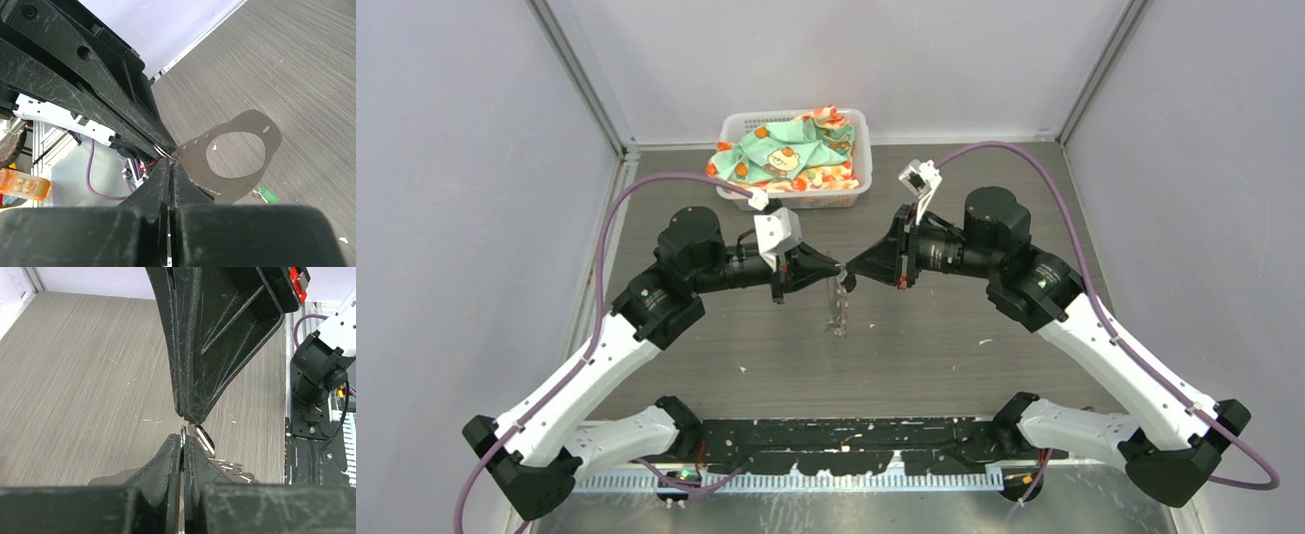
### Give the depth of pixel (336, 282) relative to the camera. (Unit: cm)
67.4 cm

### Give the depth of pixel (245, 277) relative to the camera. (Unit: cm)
14.5 cm

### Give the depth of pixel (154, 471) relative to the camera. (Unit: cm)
9.4 cm

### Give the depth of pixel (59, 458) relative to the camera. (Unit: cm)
52.8 cm

